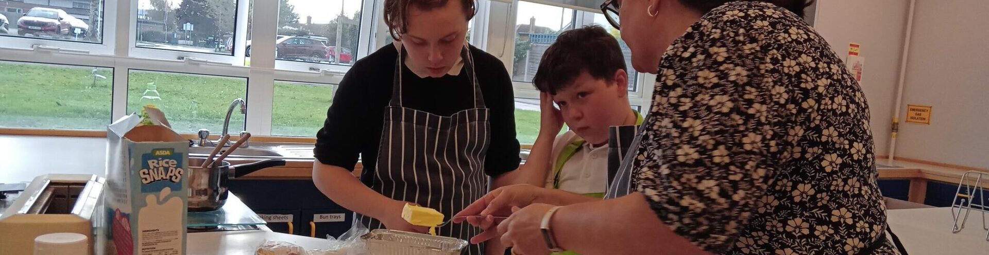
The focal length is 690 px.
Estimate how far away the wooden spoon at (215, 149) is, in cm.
144.3
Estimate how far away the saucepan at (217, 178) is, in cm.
140.9
